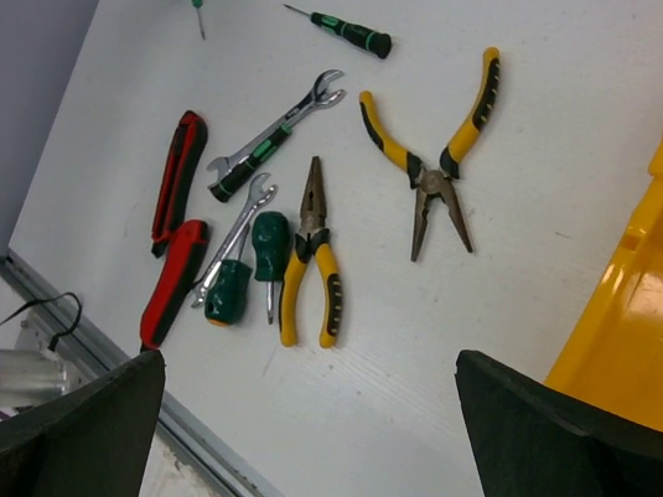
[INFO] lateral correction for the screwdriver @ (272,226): left
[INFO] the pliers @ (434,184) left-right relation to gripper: right
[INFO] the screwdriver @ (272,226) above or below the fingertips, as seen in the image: above
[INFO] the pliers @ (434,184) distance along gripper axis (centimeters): 20.9
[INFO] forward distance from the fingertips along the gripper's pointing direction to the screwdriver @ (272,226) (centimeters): 23.0
